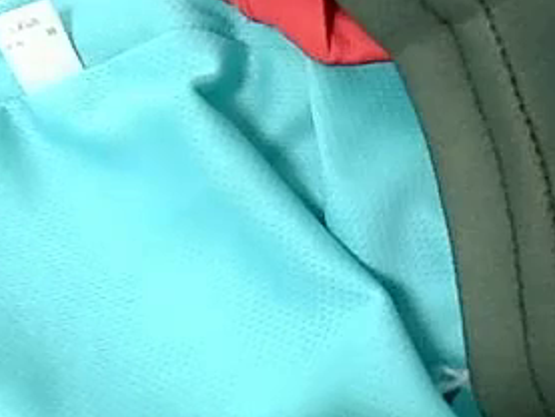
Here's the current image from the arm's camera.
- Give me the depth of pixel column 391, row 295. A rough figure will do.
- about 16 centimetres
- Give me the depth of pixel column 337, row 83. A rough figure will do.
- about 17 centimetres
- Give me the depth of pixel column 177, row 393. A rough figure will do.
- about 16 centimetres
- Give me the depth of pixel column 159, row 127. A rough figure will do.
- about 18 centimetres
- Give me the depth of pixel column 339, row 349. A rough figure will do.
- about 15 centimetres
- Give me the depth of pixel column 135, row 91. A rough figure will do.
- about 18 centimetres
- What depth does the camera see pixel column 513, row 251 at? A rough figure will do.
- about 13 centimetres
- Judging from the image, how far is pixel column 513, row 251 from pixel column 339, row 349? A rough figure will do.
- about 4 centimetres
